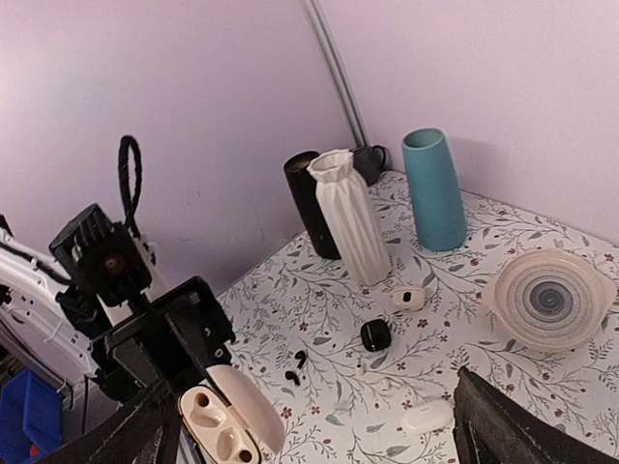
Seen from the camera, to align the gripper with the white vase at pixel column 342, row 197, should I move the white vase at pixel column 342, row 197 left or right? left
In the camera image, does the white vase at pixel column 342, row 197 fail to be on the gripper's right? no
